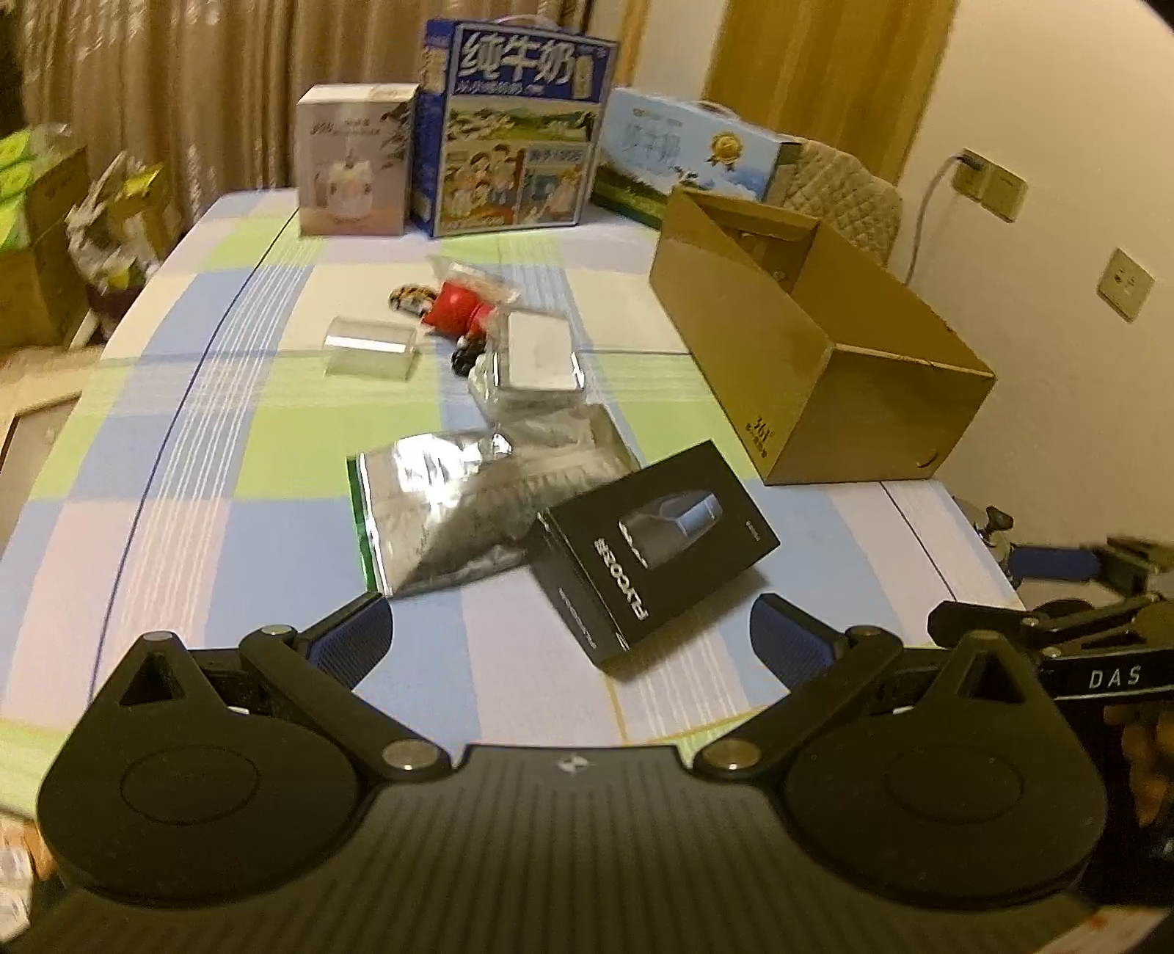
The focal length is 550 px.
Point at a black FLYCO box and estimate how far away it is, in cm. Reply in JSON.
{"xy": [621, 558], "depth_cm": 26.7}
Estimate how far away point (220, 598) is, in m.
0.258
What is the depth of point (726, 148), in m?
0.644
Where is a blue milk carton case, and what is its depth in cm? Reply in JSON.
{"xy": [511, 100], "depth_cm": 53.9}
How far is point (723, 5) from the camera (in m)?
0.630
